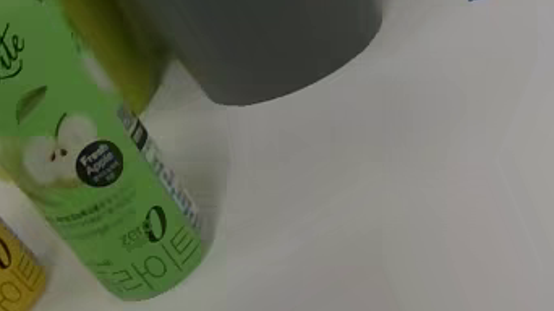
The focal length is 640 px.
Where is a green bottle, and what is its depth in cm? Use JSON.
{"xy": [49, 114], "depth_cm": 26.5}
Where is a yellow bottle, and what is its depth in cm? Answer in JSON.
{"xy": [0, 279], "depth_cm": 34.1}
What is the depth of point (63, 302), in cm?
34.8
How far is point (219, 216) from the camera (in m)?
0.359
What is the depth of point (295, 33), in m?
0.428
